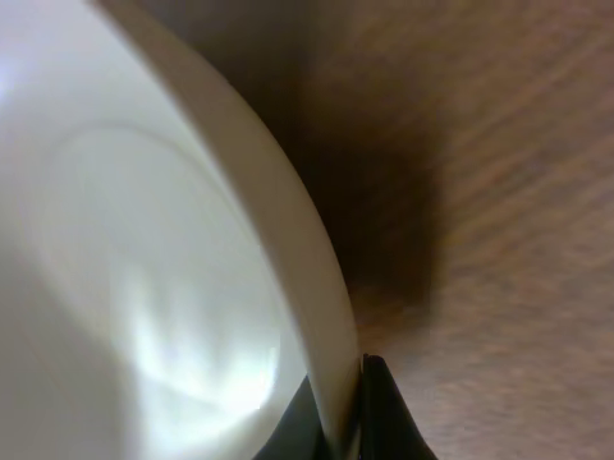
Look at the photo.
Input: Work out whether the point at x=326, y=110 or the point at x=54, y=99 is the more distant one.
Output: point at x=54, y=99
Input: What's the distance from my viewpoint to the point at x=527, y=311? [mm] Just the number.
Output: 100
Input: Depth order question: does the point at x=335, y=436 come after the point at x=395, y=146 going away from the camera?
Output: nope
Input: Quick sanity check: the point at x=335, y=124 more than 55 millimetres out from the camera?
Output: yep
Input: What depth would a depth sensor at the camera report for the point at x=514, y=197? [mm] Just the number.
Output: 95
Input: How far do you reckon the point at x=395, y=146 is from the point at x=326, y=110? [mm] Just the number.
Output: 23
